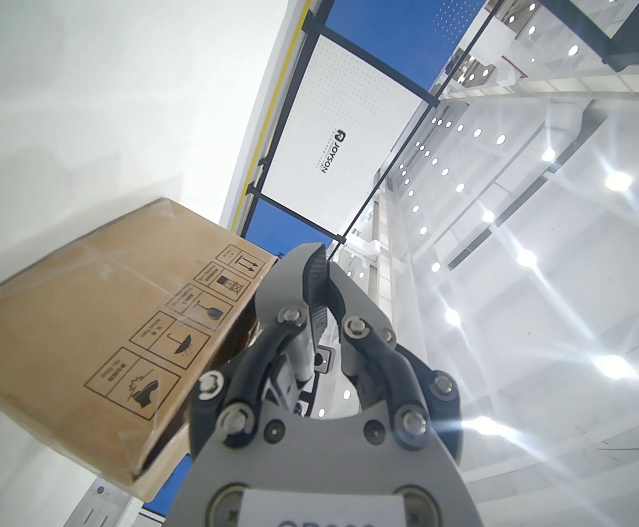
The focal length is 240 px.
depth reading for pixel (384, 67) - 5.7 feet.
3D distance between pixel (273, 211) and pixel (179, 271) - 8.1 feet.
more remote of pixel (310, 120) and pixel (179, 271) - Pixel (310, 120).
depth reading for pixel (293, 11) - 4.7 feet.
closer one (pixel (273, 211), pixel (154, 273)) - Pixel (154, 273).
